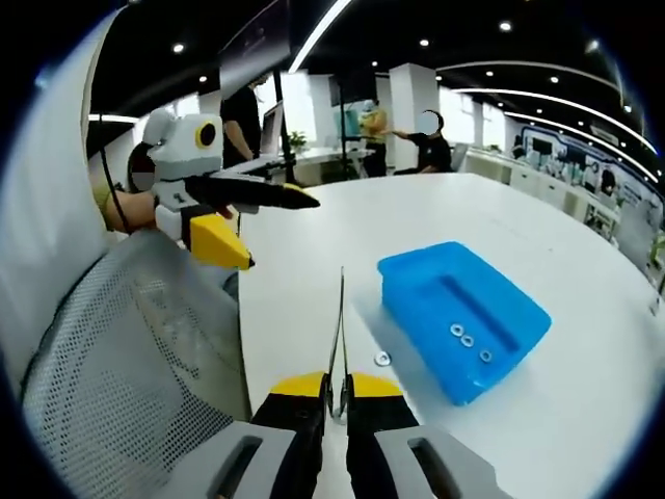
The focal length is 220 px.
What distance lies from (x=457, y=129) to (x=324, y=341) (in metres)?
5.62

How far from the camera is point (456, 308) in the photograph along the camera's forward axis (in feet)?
0.75

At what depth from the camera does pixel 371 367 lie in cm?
18.5

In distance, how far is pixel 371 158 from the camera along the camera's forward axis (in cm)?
217.4

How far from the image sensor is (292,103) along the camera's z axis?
10.420ft

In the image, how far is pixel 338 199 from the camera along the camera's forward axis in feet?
1.99

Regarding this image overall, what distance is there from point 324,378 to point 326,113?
449.7 cm

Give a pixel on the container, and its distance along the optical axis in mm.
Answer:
[462,312], 220 mm

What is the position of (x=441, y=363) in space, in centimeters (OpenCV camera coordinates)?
(8.7, 8.0, 15.3)

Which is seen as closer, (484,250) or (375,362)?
(375,362)

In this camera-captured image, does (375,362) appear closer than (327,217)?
Yes

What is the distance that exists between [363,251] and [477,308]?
199 millimetres

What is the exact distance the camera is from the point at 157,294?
6.45 inches

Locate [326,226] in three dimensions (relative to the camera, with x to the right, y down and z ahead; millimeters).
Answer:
(-18, -83, 451)

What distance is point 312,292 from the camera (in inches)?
11.04

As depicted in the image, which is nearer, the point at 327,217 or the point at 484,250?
the point at 484,250

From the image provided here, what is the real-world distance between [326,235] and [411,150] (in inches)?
146.98

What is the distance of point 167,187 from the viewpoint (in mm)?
136
